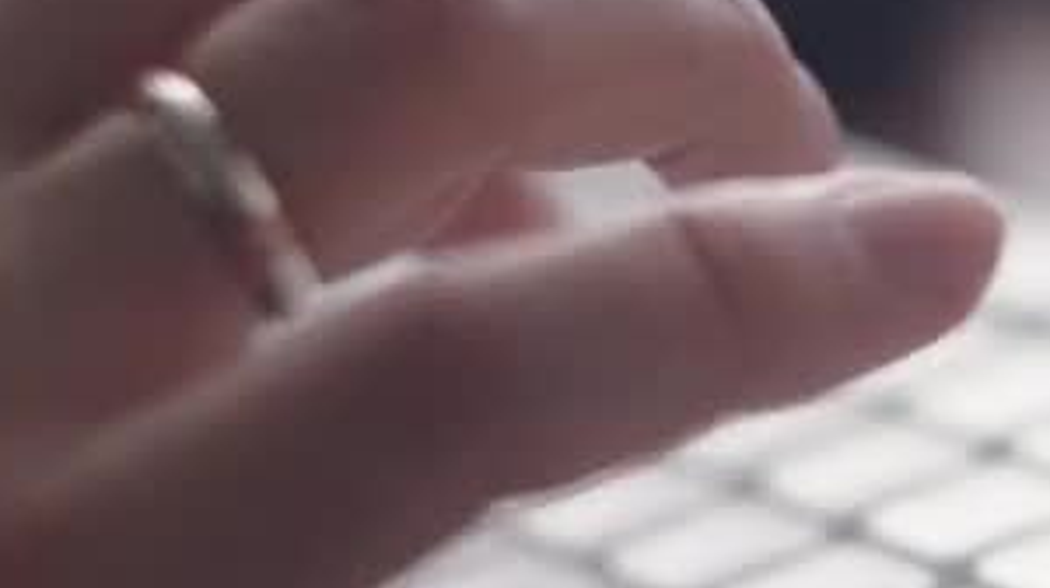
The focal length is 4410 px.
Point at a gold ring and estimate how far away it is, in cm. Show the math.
Position in the image: (229, 190)
Endpoints: (148, 71), (302, 306)
Size in pixels = sqrt((302 - 148)^2 + (306 - 71)^2) = 281 px
Physical size: about 2.0 cm
Depth = focal length * physical size / size in pixels = 4410 * 2.0 / 281 = 31.4 cm
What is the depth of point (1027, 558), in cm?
34.3
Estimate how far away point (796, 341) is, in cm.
30.7
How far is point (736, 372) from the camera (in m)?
0.306
